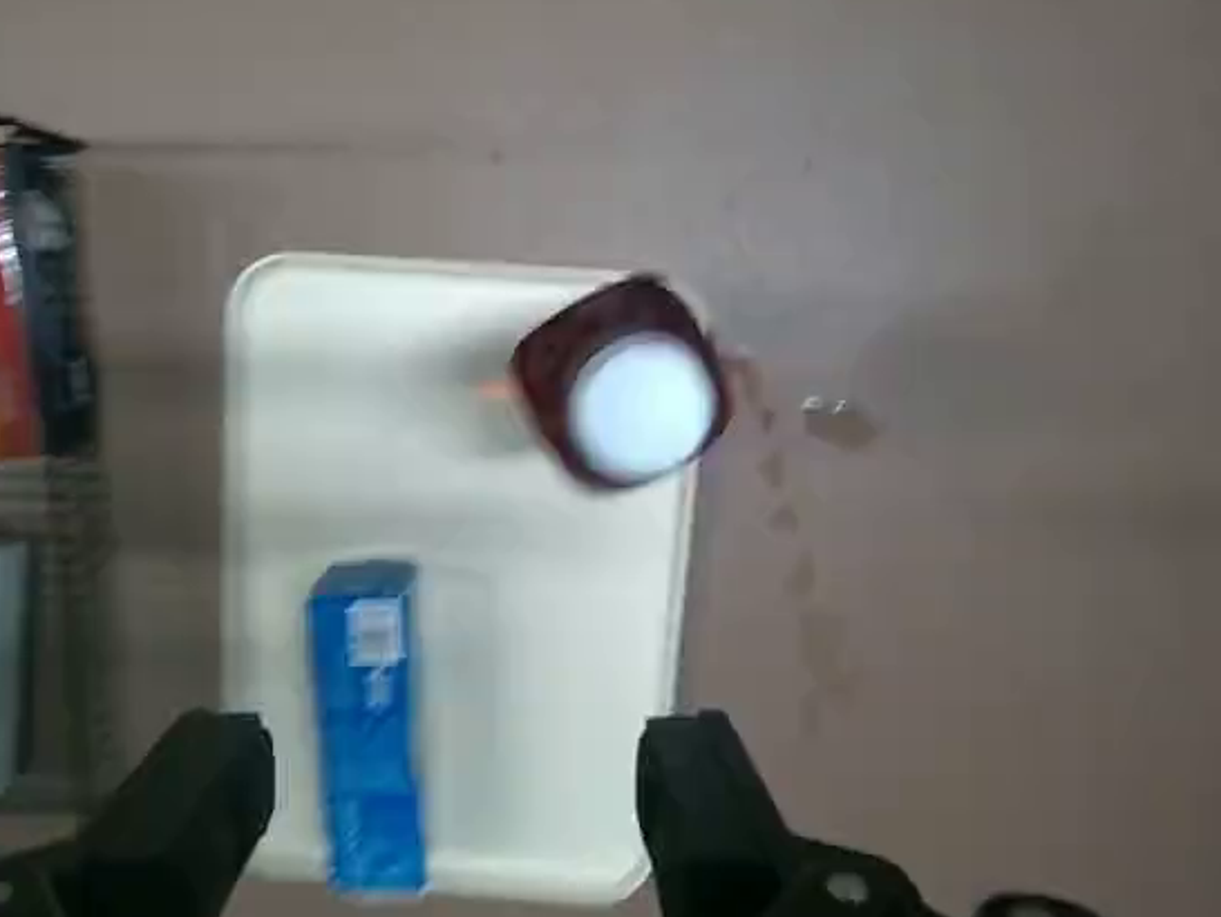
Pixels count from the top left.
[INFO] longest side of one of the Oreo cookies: 0.19m
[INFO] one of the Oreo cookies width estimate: 0.05m
